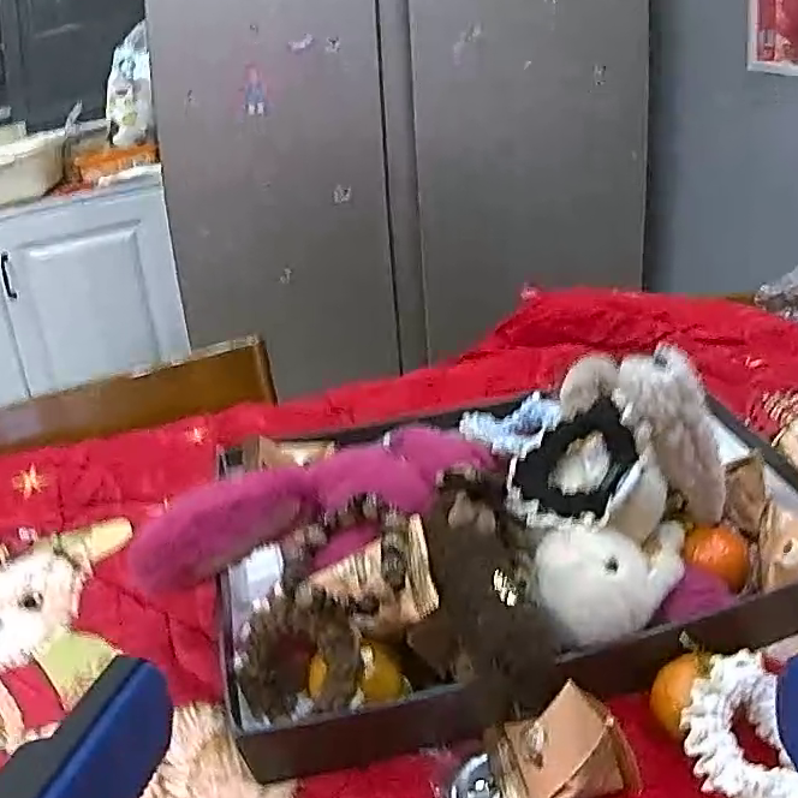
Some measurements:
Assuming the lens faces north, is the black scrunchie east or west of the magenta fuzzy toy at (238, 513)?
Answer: East.
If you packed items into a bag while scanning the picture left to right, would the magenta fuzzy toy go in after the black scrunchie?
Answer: No.
